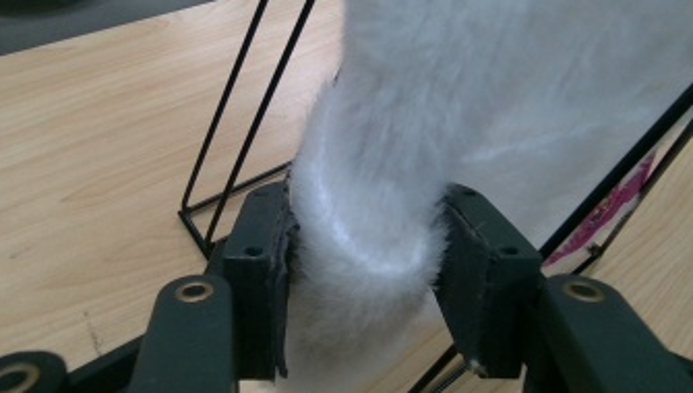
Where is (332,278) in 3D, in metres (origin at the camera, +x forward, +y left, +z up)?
(0.085, 0.003, -0.015)

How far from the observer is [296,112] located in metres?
0.332

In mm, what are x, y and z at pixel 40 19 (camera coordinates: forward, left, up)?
(1439, 1043, 603)

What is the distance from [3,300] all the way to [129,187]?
9.0cm

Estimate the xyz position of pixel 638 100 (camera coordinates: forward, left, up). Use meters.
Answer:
(0.126, -0.078, 0.026)

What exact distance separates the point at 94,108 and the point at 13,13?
160.2cm

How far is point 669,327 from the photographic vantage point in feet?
0.817

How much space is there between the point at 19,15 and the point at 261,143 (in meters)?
1.664

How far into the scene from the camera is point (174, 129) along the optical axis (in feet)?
1.010

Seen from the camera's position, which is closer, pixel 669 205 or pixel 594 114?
pixel 594 114

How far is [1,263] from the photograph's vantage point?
0.745 ft

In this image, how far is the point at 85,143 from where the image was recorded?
0.290 metres

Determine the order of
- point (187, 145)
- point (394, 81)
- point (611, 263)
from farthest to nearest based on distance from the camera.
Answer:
point (187, 145)
point (611, 263)
point (394, 81)

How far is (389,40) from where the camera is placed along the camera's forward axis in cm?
7.7

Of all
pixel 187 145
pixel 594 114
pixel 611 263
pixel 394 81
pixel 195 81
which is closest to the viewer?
pixel 394 81

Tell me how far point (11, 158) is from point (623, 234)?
0.391 m

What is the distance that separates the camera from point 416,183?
87 mm

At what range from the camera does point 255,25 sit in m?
0.216

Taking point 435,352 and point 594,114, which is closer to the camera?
point 594,114

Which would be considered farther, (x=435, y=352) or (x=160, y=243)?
(x=160, y=243)

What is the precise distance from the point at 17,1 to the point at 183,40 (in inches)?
64.11

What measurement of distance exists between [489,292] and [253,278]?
3.7 cm

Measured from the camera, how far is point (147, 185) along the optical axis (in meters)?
0.273
